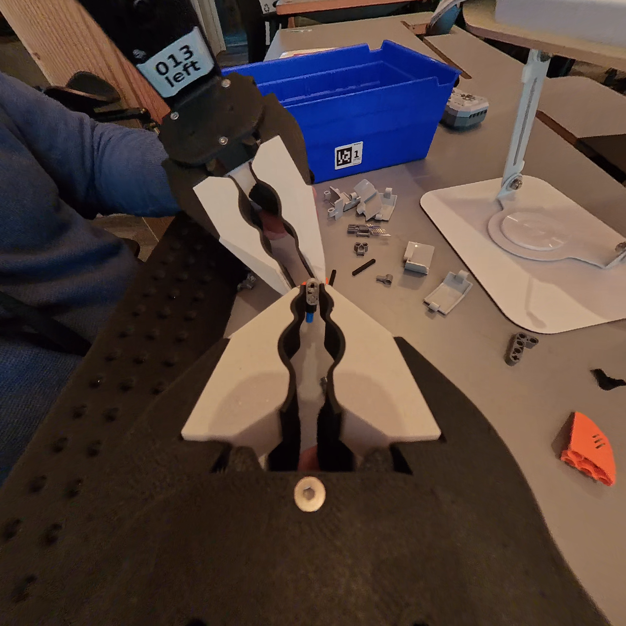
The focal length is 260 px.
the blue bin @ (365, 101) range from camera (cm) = 31.2
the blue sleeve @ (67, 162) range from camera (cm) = 27.7
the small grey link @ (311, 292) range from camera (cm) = 14.3
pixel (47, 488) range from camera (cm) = 15.9
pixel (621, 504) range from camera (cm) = 15.6
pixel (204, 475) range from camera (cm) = 5.6
